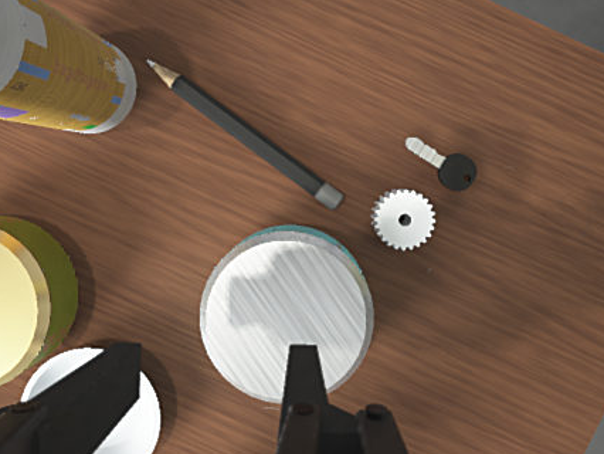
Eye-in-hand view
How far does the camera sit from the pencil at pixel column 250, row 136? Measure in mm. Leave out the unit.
243
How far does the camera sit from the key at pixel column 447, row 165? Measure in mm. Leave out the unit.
247
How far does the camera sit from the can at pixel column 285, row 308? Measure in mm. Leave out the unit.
227
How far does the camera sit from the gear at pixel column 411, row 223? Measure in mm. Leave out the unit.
237
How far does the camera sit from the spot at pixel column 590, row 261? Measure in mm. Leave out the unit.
253
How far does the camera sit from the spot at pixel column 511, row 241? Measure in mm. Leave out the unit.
254
